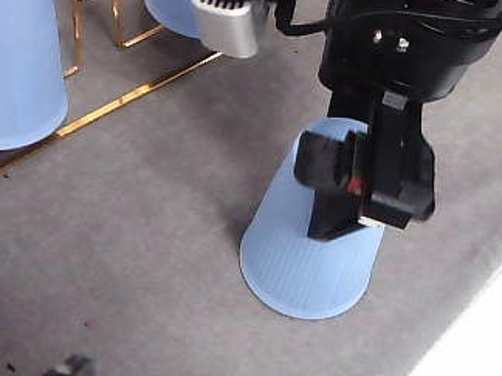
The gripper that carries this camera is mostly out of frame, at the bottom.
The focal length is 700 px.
<question>How far sideways must you move the gripper to be aligned with the cupholder near <126, 99> (centimetres)?</question>
<answer>left by 13.5cm</answer>
<question>how far do I still have to push forward to be even with the cupholder near <126, 99>
Give it in centimetres.</question>
<answer>37.2cm</answer>
